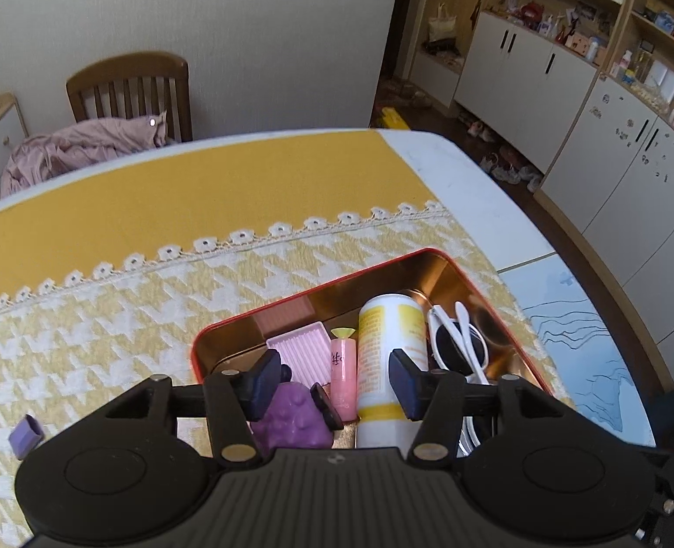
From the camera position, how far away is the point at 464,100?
6.831 feet

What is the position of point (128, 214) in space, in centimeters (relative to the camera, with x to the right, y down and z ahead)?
(-22.0, -6.3, 29.2)

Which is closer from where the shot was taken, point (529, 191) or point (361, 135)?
point (361, 135)

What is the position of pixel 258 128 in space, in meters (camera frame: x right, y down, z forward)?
(-0.281, -0.520, 1.070)

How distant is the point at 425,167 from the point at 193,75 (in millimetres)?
843

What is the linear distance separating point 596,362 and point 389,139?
39.8cm

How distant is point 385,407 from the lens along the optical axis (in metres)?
0.167

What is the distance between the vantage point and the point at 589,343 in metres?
0.275

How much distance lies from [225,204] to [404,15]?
2.922m

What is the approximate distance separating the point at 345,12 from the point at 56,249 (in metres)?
1.060

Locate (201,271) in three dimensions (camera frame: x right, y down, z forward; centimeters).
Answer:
(-11.6, -0.2, 26.4)

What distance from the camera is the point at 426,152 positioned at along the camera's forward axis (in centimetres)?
43.8

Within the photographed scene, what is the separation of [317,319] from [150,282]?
0.150 m

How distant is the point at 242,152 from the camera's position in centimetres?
37.4

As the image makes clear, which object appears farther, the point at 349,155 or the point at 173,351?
the point at 349,155

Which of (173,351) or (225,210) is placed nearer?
(173,351)

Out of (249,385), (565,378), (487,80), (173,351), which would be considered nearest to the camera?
(249,385)

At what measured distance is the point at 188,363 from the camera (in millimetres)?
215

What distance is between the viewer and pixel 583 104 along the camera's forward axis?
48.44 inches

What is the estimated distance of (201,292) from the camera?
0.828 ft

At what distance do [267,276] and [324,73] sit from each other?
3.308ft

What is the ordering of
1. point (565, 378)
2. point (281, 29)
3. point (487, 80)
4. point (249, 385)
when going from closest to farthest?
point (249, 385) < point (565, 378) < point (281, 29) < point (487, 80)

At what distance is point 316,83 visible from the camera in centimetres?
101.5
